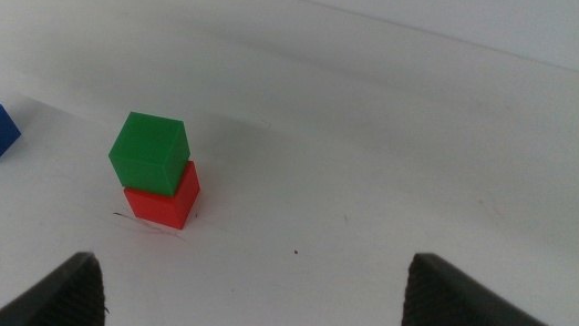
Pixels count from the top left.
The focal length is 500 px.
Question: Relative to the gripper, is the green cube at pixel (151, 153) on the left?
[A] No [B] Yes
Answer: [B] Yes

Question: Tell me whether the jaws would still fall short of the red cube at pixel (165, 210) once pushed 70 centimeters along their axis.
[A] No [B] Yes
Answer: [A] No

Question: quick check: the red cube at pixel (165, 210) left or right of the tool tip
[A] right [B] left
Answer: [B] left

Question: How far ahead along the tool axis is the green cube at pixel (151, 153) from the TCP?
[A] 51.8 centimeters [B] 28.3 centimeters
Answer: [B] 28.3 centimeters

